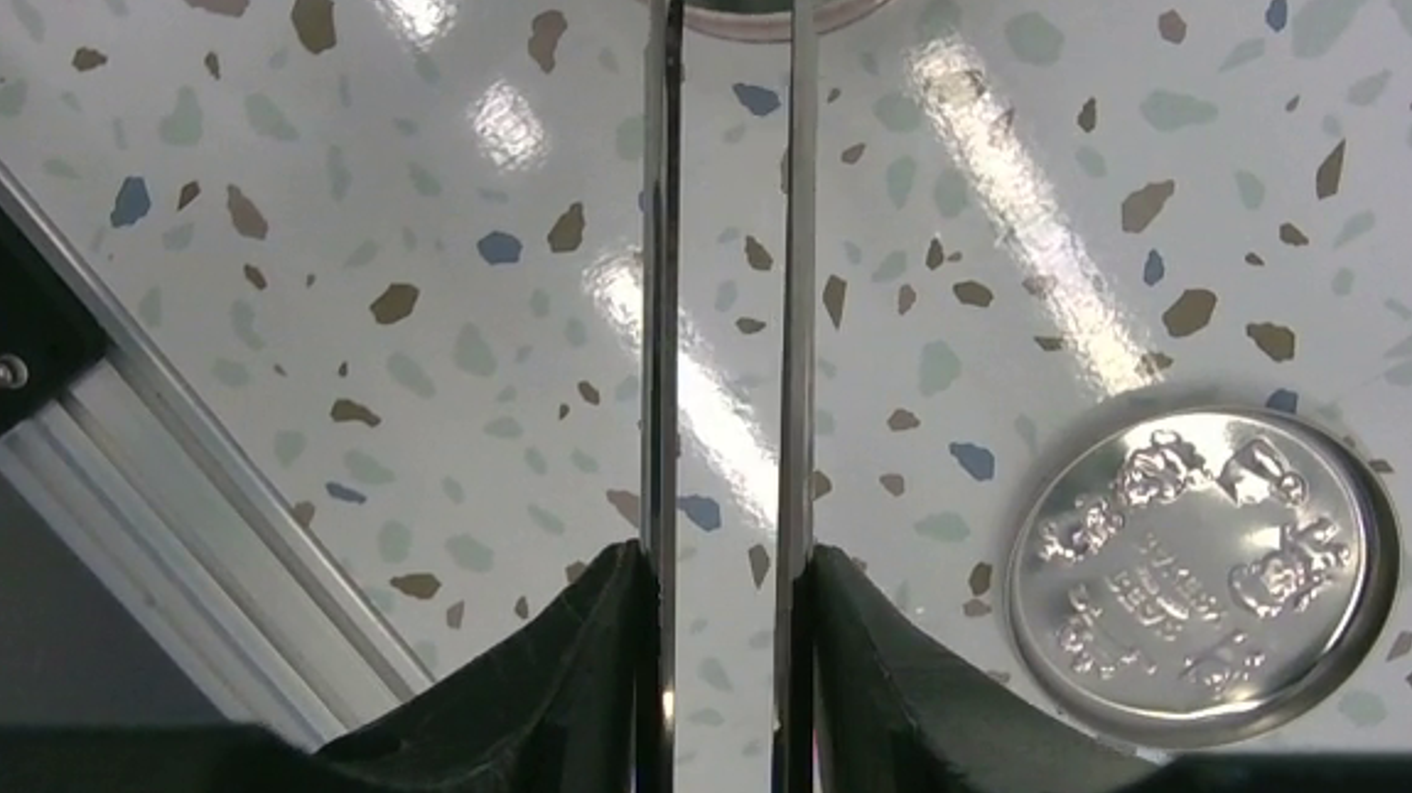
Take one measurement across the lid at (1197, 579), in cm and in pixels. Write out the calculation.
Real span ~ 13.6 cm
Opposite edges: (1010, 579), (1396, 579)
Span in the image = 1396 - 1010 = 386 px
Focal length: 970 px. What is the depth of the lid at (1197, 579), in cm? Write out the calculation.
Distance from the camera = focal length * real span / span in the image = 970 * 13.6 / 386 = 34.2 cm
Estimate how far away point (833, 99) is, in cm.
31.8
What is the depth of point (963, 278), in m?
0.333
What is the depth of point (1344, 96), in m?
0.304
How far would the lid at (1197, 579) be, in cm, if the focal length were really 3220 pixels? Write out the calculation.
Distance from the camera = focal length * real span / span in the image = 3220 * 13.6 / 386 = 113.5 cm
